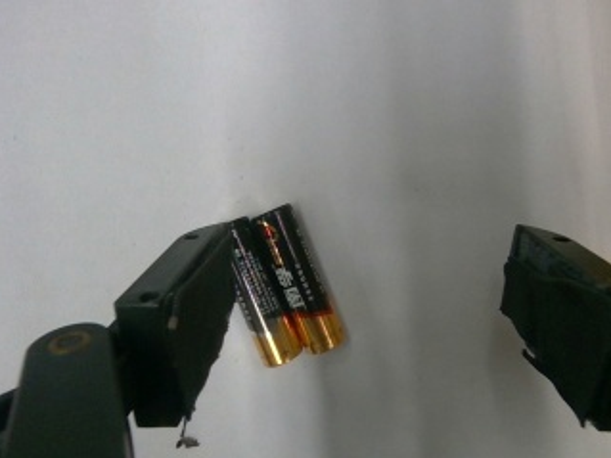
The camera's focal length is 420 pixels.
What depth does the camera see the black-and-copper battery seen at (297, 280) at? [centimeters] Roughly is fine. 13 cm
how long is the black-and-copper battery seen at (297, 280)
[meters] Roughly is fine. 0.05 m
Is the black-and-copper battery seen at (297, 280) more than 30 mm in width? No
